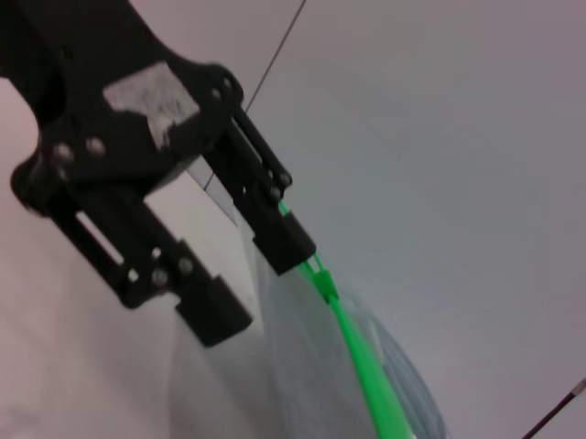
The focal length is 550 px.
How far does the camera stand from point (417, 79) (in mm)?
467

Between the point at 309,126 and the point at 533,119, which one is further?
the point at 309,126

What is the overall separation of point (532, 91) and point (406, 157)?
113 millimetres

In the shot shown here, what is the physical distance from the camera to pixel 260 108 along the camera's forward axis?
59.1 cm

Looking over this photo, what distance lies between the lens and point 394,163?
488mm

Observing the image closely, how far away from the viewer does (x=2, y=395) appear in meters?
0.269

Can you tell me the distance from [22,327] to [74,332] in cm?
3.0

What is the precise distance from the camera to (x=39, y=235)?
0.379m

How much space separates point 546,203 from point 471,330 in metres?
0.118

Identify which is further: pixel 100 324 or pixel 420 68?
pixel 420 68

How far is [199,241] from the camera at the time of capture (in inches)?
20.97

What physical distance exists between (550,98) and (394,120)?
13.0cm

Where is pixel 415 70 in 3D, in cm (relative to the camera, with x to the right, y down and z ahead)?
(9.7, -12.6, 46.8)

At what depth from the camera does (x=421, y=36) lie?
1.514ft

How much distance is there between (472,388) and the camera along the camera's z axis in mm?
451

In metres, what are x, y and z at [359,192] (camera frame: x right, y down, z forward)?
(0.056, -0.026, 0.514)

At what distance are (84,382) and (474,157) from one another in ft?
1.049

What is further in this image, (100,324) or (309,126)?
(309,126)

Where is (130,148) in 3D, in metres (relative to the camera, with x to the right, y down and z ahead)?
(-0.046, -0.020, 0.151)

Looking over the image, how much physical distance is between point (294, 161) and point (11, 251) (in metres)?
0.288

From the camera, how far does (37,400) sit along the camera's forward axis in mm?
279
